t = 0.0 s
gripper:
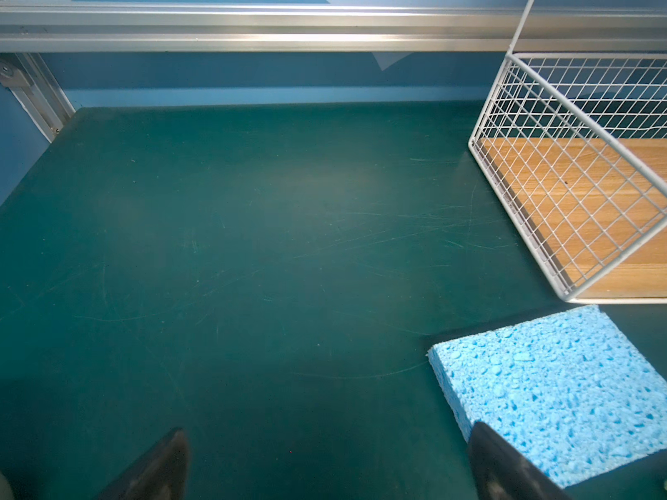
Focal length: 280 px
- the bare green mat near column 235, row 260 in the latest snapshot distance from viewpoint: 21.2 cm
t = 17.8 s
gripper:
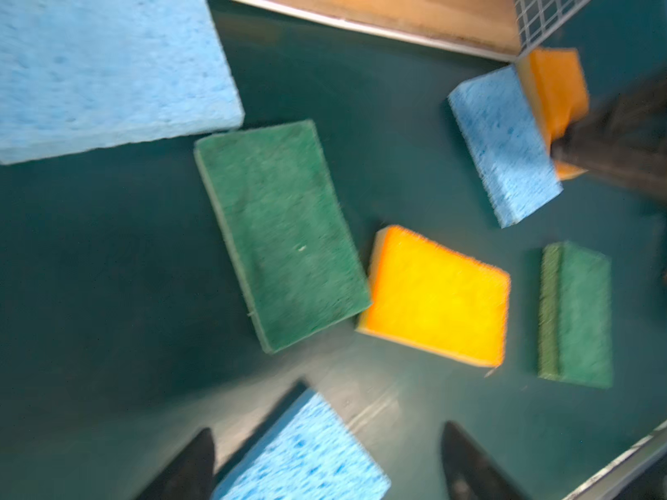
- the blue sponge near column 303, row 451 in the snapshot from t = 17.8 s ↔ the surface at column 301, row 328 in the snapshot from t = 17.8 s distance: 6.4 cm
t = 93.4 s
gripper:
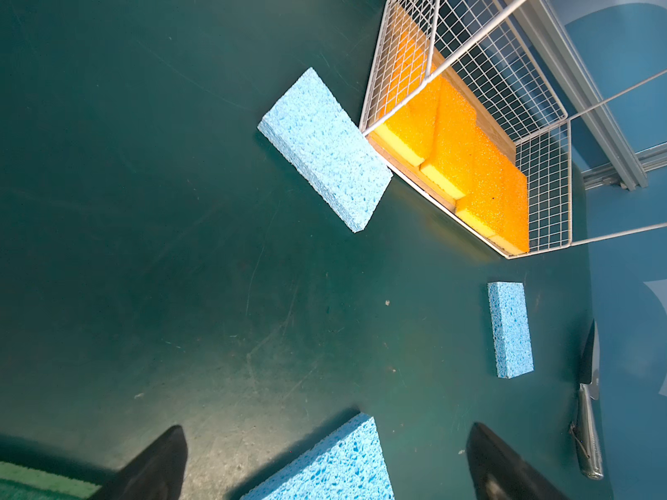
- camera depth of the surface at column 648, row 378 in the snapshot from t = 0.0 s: 15.4 cm
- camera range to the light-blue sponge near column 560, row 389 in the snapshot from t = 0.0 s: 14.9 cm
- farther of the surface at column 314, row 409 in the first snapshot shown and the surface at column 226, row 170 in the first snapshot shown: the surface at column 226, row 170 in the first snapshot shown
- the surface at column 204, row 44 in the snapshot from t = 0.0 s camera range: 28.5 cm
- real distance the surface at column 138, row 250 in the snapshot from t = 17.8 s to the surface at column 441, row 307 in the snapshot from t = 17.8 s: 18.9 cm
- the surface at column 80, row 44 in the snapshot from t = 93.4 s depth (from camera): 16.9 cm
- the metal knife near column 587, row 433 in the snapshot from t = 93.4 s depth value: 45.1 cm
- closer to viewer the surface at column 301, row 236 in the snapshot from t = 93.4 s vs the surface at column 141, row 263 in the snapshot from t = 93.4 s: the surface at column 141, row 263 in the snapshot from t = 93.4 s
